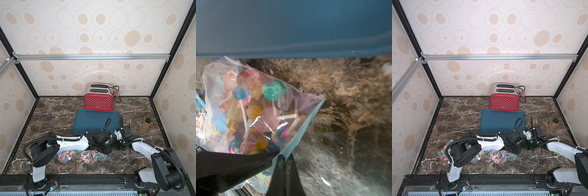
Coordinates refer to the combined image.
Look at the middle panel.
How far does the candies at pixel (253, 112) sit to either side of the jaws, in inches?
Left by 1.3 in.
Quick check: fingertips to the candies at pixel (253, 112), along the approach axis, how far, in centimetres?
3.2 cm.
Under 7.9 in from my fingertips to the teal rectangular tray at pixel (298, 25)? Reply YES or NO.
YES.
